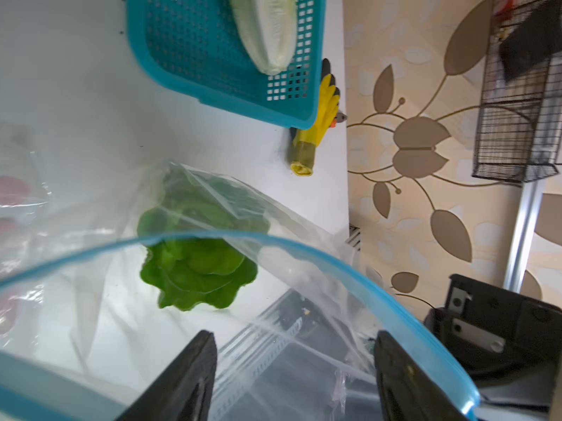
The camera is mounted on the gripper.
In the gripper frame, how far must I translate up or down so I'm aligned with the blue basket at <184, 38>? 13.8 cm up.
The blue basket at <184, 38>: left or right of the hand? Left.
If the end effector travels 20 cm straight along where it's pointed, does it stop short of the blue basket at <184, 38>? Yes.
